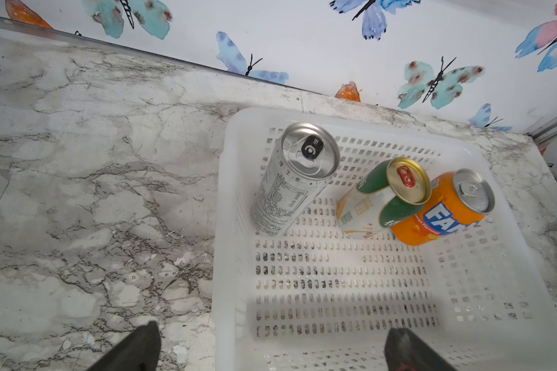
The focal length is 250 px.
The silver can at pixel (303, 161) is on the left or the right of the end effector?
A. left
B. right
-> B. right
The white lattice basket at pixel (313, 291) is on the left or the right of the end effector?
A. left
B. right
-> B. right
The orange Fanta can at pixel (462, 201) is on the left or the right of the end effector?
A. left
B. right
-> B. right
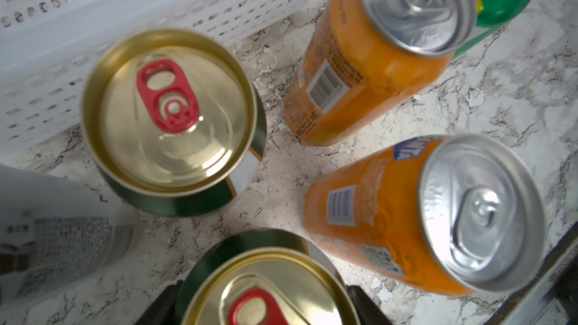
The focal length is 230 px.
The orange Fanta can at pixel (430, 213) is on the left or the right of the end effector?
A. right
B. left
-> A. right
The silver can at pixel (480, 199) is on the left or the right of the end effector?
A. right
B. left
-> A. right
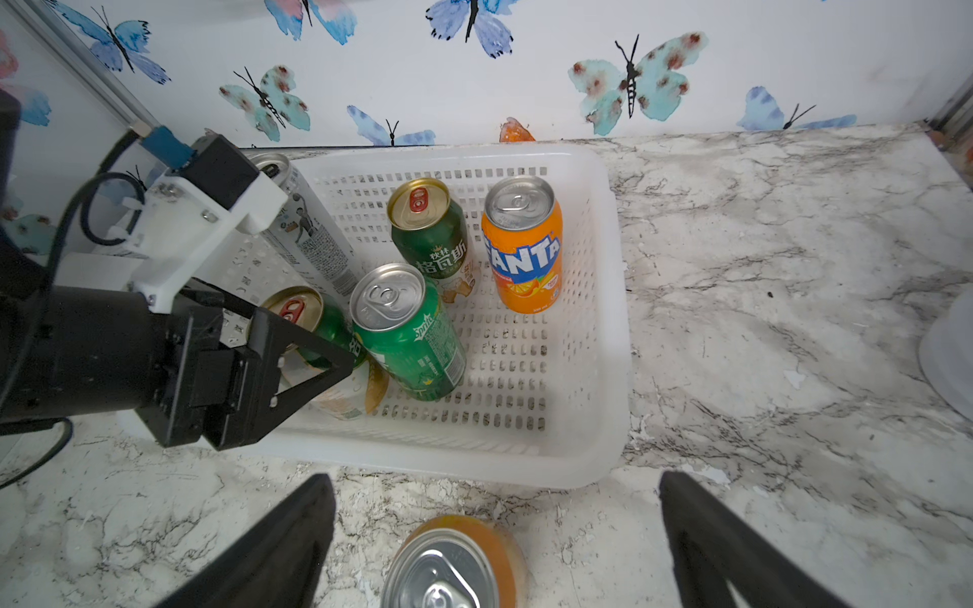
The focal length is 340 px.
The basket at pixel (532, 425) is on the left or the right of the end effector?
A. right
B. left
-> A. right
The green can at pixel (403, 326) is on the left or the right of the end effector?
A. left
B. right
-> A. left
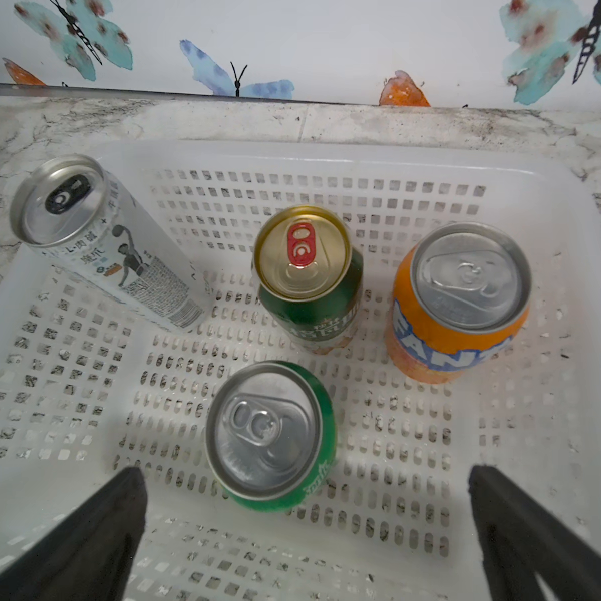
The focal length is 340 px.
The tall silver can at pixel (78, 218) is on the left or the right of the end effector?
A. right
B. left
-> B. left
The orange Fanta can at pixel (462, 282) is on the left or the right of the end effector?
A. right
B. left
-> A. right
